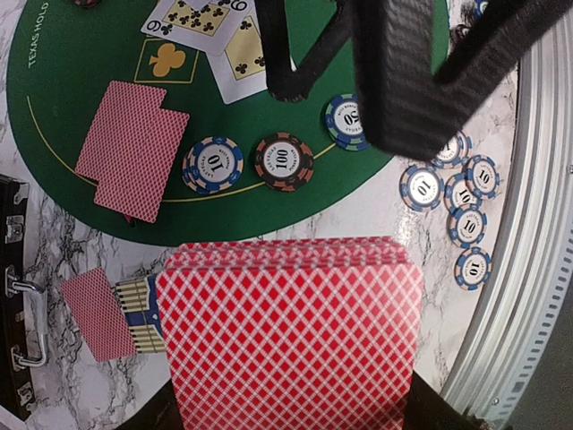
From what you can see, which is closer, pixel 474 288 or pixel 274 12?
pixel 274 12

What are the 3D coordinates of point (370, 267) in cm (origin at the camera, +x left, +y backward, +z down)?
(-1.7, -6.5, 1.0)

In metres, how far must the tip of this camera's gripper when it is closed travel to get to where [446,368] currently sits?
0.232

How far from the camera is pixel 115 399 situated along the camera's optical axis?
0.244 m

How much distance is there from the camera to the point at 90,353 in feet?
0.786

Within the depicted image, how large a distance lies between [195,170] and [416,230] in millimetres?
180

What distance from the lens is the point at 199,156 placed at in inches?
8.30

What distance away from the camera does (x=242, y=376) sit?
0.066 meters

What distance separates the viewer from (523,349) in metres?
0.246

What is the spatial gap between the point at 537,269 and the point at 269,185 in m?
0.283

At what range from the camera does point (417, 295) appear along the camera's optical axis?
66mm

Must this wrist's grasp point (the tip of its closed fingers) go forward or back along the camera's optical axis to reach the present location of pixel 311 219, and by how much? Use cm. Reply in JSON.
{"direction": "forward", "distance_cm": 13.8}

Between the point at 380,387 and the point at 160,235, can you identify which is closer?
the point at 380,387

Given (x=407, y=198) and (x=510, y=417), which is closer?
(x=407, y=198)

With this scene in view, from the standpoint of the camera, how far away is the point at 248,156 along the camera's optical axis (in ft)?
0.737

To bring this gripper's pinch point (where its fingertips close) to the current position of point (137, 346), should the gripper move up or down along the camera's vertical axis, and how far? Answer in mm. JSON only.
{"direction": "down", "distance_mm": 53}

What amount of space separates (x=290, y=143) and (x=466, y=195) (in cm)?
15.5

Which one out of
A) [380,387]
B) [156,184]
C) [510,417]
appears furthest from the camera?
[510,417]

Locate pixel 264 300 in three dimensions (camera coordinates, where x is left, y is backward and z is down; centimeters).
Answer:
(0.6, -6.4, 1.7)

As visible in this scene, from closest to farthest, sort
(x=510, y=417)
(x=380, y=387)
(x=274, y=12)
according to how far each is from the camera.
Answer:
(x=380, y=387), (x=274, y=12), (x=510, y=417)

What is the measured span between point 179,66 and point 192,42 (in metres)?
0.024

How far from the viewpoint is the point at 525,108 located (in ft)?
0.742

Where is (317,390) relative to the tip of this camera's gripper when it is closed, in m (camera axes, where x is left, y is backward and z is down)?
(-0.005, 0.026, -0.011)

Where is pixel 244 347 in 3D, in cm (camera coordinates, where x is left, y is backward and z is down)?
(1.1, -6.5, 2.9)

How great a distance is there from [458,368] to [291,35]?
344mm

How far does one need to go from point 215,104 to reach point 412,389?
0.225m

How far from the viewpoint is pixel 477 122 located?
8.88 inches
